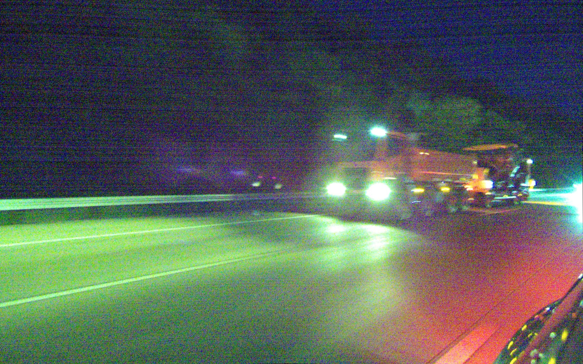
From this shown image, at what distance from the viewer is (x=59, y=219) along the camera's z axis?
10212 mm

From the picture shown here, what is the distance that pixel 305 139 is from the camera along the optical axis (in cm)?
2529

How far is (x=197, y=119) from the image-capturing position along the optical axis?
64.9 feet

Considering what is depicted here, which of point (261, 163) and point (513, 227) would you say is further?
point (261, 163)

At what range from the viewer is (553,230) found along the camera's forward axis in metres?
9.05

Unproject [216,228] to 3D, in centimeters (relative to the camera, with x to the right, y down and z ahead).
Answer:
(-205, 138, 871)

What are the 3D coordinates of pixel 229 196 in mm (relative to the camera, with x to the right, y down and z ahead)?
(-2714, 810, 13996)

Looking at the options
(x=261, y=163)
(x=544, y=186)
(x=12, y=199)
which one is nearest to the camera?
(x=12, y=199)

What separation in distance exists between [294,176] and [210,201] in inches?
362

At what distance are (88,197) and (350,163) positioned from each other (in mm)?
9533

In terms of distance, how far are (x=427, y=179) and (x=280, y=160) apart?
1071cm

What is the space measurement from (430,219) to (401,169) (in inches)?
81.1

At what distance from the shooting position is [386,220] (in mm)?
10686

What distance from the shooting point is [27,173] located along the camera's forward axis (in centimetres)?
1166

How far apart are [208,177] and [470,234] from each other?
42.5 ft

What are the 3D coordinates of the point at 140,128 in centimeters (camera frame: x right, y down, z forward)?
(-812, -269, 1663)

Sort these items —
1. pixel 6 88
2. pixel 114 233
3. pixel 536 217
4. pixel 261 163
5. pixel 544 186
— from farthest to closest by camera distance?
pixel 544 186, pixel 261 163, pixel 6 88, pixel 536 217, pixel 114 233

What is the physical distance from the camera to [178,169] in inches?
621

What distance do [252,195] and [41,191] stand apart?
843 cm

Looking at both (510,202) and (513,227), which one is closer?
(513,227)

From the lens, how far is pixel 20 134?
11.6 metres

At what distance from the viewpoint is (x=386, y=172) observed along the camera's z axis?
10.7 meters

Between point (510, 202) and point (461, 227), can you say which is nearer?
point (461, 227)
